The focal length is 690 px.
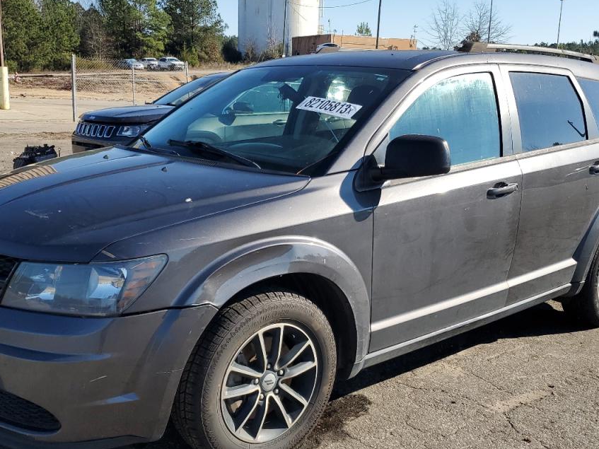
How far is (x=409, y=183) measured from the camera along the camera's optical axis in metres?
3.39

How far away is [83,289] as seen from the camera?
2500 mm

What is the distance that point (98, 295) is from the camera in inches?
98.4

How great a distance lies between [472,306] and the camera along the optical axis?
3810 mm

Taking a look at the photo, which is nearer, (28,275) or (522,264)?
(28,275)

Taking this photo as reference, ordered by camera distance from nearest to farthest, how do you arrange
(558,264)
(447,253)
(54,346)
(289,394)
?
(54,346) < (289,394) < (447,253) < (558,264)

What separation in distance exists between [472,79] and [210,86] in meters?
1.71

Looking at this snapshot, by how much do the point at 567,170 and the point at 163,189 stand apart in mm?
2596

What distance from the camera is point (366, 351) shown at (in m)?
3.32

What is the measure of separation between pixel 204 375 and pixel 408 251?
124cm

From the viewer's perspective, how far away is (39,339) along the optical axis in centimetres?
245

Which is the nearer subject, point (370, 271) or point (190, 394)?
point (190, 394)

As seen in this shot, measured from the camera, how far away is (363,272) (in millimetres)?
3200

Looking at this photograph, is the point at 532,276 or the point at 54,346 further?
the point at 532,276

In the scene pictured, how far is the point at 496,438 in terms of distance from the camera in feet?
10.9

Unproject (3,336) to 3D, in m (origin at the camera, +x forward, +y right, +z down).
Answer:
(2.49, -1.08, 0.41)

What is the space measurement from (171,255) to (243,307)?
38 centimetres

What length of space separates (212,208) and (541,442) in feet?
6.46

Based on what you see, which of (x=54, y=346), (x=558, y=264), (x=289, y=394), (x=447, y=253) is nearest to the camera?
(x=54, y=346)

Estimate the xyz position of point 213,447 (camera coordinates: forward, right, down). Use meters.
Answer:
(2.77, -0.35, 0.92)

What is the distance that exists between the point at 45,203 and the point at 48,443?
39.3 inches

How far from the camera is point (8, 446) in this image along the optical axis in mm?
2535

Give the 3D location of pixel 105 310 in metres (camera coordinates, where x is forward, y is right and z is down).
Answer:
(2.49, -0.71, 0.31)
